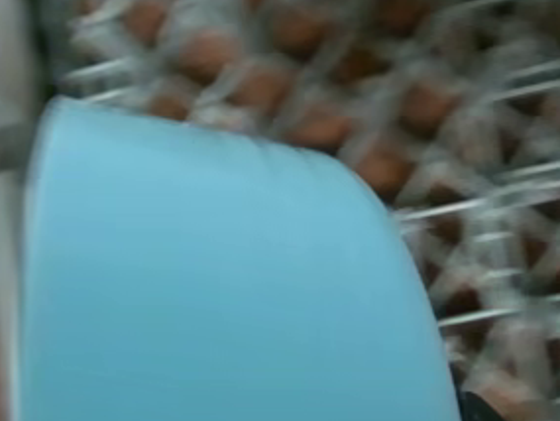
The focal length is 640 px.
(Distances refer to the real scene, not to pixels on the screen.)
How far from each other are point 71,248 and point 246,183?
2.6 cm

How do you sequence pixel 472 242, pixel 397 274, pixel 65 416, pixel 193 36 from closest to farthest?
pixel 65 416 → pixel 397 274 → pixel 472 242 → pixel 193 36

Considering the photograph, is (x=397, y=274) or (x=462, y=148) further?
(x=462, y=148)

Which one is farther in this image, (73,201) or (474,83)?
(474,83)

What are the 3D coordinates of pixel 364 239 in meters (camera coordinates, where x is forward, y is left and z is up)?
(0.093, -0.012, -0.004)

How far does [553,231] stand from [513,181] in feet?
0.103

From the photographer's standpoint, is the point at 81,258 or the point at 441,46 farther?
the point at 441,46

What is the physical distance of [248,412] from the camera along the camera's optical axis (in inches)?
3.03

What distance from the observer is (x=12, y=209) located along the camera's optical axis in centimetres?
26.7

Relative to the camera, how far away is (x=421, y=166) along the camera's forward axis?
327 millimetres

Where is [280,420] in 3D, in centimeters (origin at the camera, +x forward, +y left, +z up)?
(7.8, 0.0, -2.6)

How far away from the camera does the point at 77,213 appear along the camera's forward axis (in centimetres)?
8.0

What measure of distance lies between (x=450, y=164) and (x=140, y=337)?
272 millimetres

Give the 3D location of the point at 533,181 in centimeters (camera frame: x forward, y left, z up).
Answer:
(31.7, -12.8, 1.4)

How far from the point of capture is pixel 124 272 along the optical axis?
7.8 cm

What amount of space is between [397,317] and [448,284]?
0.800 ft

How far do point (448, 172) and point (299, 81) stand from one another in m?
0.091

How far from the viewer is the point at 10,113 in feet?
0.933

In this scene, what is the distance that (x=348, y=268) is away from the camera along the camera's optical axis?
0.291 feet

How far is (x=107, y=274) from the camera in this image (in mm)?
77

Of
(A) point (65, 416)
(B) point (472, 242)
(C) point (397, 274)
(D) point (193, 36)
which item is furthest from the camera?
(D) point (193, 36)

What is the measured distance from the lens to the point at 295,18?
0.340 m

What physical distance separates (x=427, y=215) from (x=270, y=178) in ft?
0.796
